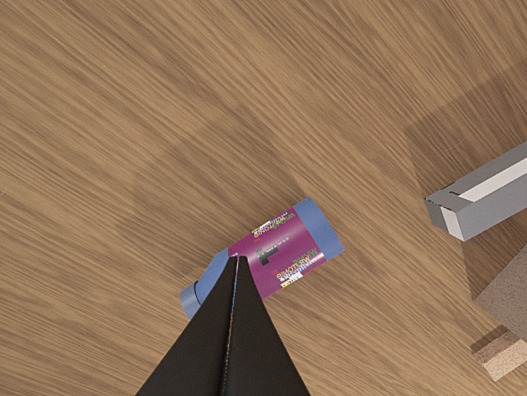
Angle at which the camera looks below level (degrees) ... 71
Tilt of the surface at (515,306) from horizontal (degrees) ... 90
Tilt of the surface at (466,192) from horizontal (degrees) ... 90
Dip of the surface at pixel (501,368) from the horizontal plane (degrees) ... 0
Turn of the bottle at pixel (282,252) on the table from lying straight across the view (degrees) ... 32
